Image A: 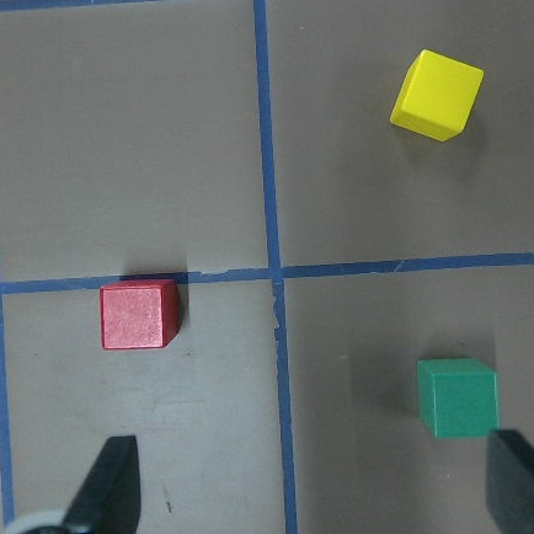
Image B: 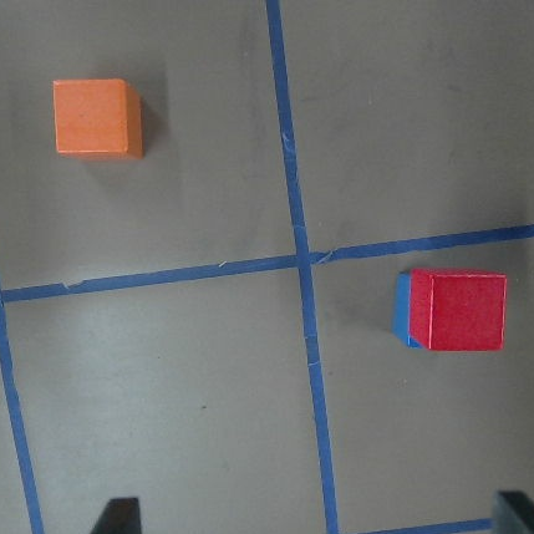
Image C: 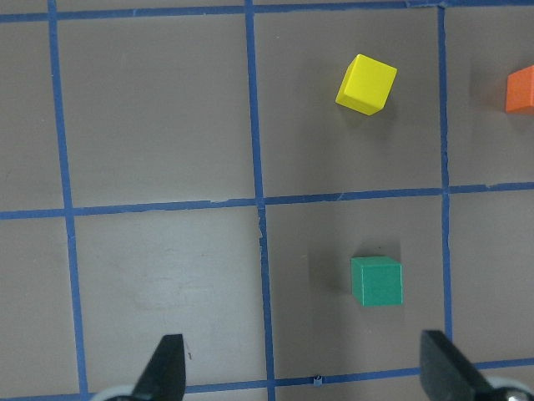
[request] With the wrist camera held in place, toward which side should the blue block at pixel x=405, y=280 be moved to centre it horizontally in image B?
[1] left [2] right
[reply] 1
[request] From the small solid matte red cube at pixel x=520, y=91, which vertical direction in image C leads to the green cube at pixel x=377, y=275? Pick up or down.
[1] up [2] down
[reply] 2
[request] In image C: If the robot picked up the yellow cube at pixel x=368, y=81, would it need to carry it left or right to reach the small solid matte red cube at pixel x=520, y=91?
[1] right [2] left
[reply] 1
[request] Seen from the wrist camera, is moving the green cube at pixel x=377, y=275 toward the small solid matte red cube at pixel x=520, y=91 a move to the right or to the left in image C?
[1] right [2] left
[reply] 1
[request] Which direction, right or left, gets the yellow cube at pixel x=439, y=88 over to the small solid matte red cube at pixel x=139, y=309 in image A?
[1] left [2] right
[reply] 1
